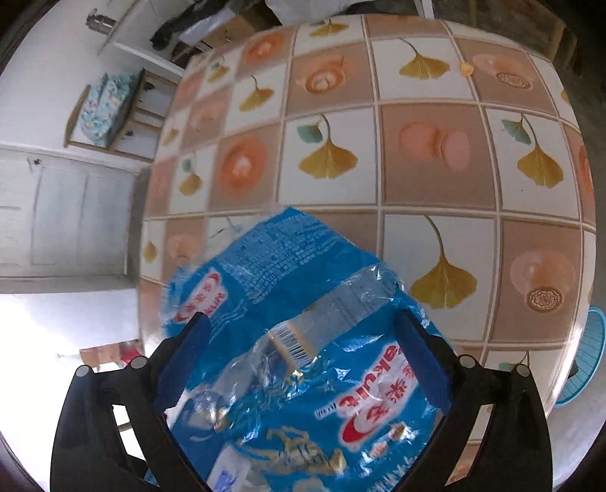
how far the surface at [447, 353] from the surface at [419, 69]

roughly 0.224 meters

Checking: how far is the surface at [447, 116] from my camera right now?

Roughly 0.137 meters.

please estimate depth for the surface at [488, 249]

0.124 meters, roughly.

Give me the direct distance from the surface at [442, 165] to the surface at [488, 249].

About 0.069 meters.

Quick one: the surface at [419, 69] nearer the lens than the surface at [447, 353]? Write 1 for yes and 0 for no.

0

Give me the direct distance from the surface at [272, 331] to the surface at [447, 116].

About 0.201 meters.

Quick one: the surface at [422, 194] or the surface at [272, 331], which is farther out from the camera?

It would be the surface at [422, 194].

